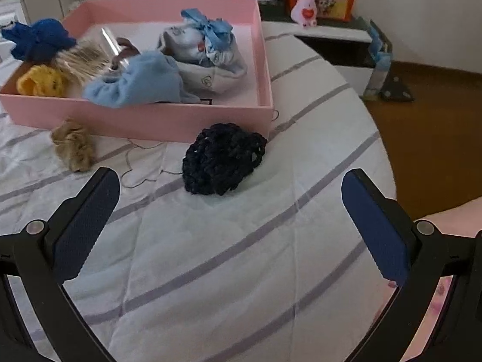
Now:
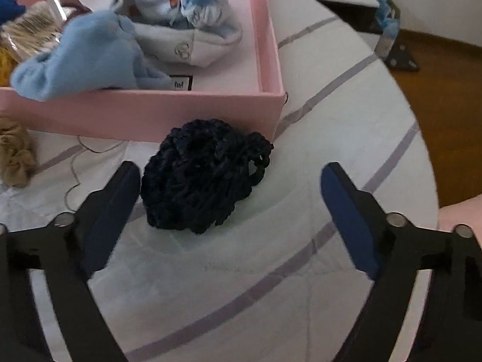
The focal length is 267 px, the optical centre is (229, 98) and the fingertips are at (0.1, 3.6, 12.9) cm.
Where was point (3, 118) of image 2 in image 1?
[71, 121]
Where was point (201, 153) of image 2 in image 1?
[223, 142]
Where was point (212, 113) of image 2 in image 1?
[228, 119]
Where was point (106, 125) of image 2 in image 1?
[153, 129]
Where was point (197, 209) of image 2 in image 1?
[219, 176]
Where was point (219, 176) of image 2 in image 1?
[233, 157]
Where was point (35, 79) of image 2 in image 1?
[110, 93]
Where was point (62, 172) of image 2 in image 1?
[119, 161]
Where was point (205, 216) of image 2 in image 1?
[224, 182]
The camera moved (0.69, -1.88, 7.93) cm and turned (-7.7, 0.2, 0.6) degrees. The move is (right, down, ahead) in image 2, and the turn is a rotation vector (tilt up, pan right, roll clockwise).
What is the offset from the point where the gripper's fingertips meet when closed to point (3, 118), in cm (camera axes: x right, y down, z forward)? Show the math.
Match in image 1: (71, 121)
Lens distortion: too large to triangulate
Estimated depth ≈ 12.5 cm
Right of the camera ≈ -14.6 cm
Down from the camera ≈ 1.3 cm
Offset = (right, down, depth) - fingertips = (-14.6, 1.3, 12.5) - (0.1, 3.6, 12.9) = (-14.7, -2.3, -0.4) cm
Between the fingers? no
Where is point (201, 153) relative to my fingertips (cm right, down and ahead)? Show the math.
Match in image 1: (223, 142)
Lens distortion: small
Without the rotation = (223, 142) rotated by (7.7, -0.2, -0.6) degrees = (222, 106)
Disparity in y = 106 - 153 = -47 px
Pixels from centre = 106 - 98 = 8 px
Depth = (focal length · move down - pixels from centre · move ahead) / disparity = (267 · (-1.88) - 8 · 7.93) / (-47) = (-501.96 - 63.44) / (-47) = -565.4 / (-47) = 12.0 cm
Right of the camera = (x - centre x) · depth / focal length = (201 - 229) · 12.0 / 267 = -1.3 cm
Down from the camera = (y - centre y) · depth / focal length = (153 - 98) · 12.0 / 267 = 2.5 cm
Offset = (right, down, depth) - fingertips = (-1.3, 2.5, 12.0) - (0.1, 3.6, 12.9) = (-1.4, -1.1, -0.9) cm
Between the fingers? maybe
